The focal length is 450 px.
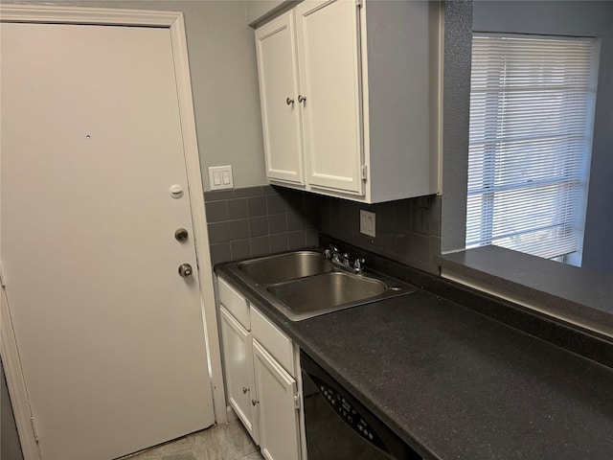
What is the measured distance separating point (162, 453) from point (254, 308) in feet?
3.55

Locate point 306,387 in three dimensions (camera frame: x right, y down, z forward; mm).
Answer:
(2, 524, 1512)

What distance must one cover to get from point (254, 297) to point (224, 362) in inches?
30.2

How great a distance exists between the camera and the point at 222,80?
2.16 metres

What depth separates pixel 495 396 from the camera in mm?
1100

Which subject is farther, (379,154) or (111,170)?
(111,170)

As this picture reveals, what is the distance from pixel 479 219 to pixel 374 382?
2.36 meters

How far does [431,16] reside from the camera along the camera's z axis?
153cm

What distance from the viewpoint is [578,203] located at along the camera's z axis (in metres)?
3.53

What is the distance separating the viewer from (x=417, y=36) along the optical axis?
4.99 ft

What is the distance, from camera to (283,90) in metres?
1.98

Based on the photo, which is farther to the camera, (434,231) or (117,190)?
(117,190)

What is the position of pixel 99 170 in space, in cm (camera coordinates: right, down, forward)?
(-91, -26, 200)

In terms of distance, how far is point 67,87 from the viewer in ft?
6.23

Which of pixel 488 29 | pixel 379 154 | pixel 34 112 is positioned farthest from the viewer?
pixel 488 29

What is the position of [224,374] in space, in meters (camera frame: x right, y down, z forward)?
(-0.44, 0.77, 2.44)

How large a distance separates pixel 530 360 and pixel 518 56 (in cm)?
255

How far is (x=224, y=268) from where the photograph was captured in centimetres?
223

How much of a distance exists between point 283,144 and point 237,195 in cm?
39

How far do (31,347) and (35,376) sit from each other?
14 centimetres

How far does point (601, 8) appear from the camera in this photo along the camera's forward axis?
10.6ft

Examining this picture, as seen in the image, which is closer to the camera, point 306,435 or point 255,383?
point 306,435

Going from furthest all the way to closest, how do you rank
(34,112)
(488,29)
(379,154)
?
(488,29)
(34,112)
(379,154)
